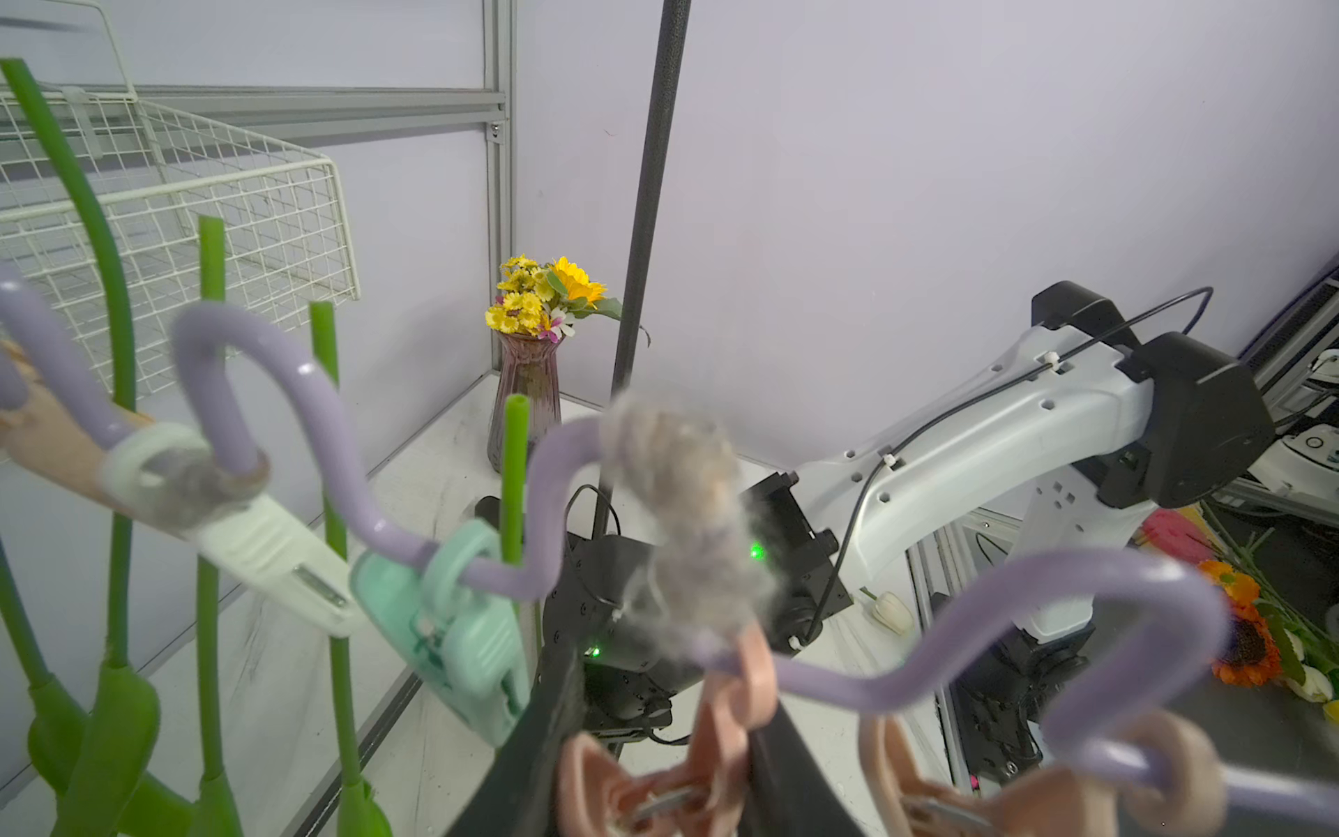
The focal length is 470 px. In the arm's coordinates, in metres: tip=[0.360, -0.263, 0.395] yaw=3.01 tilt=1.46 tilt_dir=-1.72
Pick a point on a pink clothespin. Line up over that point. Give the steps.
Pink clothespin: pixel (724, 724)
Where the gripper would land: (659, 678)
Offset right in the picture: about 0.008 m
Offset up in the picture: about -0.015 m
Picture right, in the arm's axes = (cos(yaw), sin(yaw)) = (cos(3.01), sin(3.01)) = (-0.991, 0.131)
Picture up, in the arm's axes = (-sin(yaw), cos(yaw)) = (-0.131, -0.991)
Move = offset right * picture right + offset up * picture up = 0.008 * (-0.991, 0.131) + (-0.015) * (-0.131, -0.991) = (-0.006, 0.016) m
Goal = tip + move = (0.360, -0.263) + (-0.006, 0.016) = (0.354, -0.247) m
Distance to move = sqrt((-0.006)^2 + 0.016^2) = 0.017 m
Already lined up (within 0.02 m)? 0.017 < 0.02, so yes
